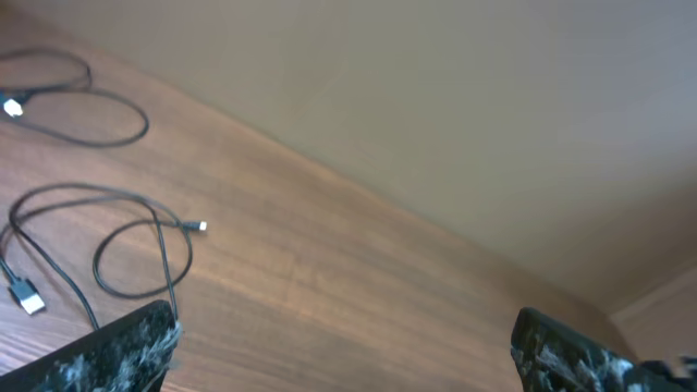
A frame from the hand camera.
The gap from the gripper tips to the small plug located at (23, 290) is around 35.9 centimetres.
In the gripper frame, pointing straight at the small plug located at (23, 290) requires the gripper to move down.
